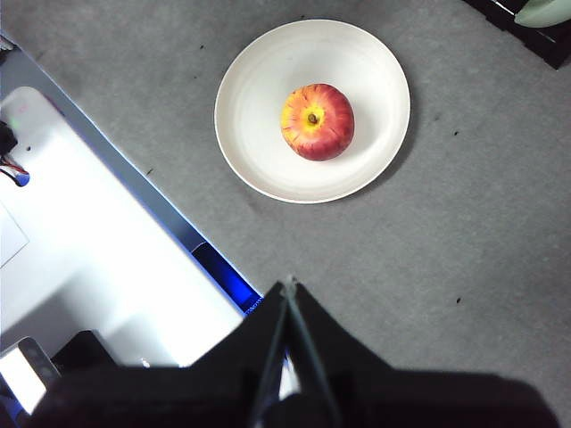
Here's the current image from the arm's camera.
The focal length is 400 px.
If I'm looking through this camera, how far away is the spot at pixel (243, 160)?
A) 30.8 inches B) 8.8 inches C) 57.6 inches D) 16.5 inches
D
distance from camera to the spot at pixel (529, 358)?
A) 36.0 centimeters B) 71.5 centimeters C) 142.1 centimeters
A
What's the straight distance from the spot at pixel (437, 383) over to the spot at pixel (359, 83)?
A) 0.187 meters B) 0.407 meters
B
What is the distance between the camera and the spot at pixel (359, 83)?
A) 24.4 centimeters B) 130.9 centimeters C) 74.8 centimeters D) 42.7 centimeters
D
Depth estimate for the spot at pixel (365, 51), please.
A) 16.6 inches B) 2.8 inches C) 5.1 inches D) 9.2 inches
A
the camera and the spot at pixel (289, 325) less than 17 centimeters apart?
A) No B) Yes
B
